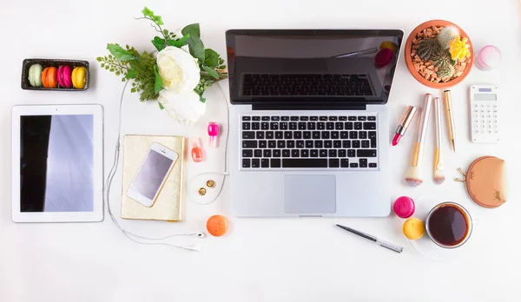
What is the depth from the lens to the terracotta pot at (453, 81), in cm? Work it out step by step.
Edge pixels: (404, 54), (474, 54)
Actual size parallel to the image plane ≈ 17.3 cm
Size in the image = 474 - 404 = 70 px
Focal length ≈ 380 px
Distance = focal length * actual size / size in the image = 380 * 17.3 / 70 = 93.9 cm
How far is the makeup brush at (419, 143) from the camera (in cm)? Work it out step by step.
Edge pixels: (424, 94), (414, 185)
Actual size parallel to the image plane ≈ 22.6 cm
Size in the image = sqrt((424 - 414)^2 + (185 - 94)^2) = 92 px
Distance = focal length * actual size / size in the image = 380 * 22.6 / 92 = 93.3 cm
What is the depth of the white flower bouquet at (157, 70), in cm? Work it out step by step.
Edge pixels: (107, 43), (197, 121)
Actual size parallel to the image plane ≈ 27.2 cm
Size in the image = sqrt((197 - 107)^2 + (121 - 43)^2) = 119 px
Distance = focal length * actual size / size in the image = 380 * 27.2 / 119 = 86.9 cm
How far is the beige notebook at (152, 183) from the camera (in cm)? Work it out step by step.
Edge pixels: (152, 135), (152, 220)
Actual size parallel to the image plane ≈ 21.2 cm
Size in the image = 220 - 135 = 85 px
Distance = focal length * actual size / size in the image = 380 * 21.2 / 85 = 94.8 cm
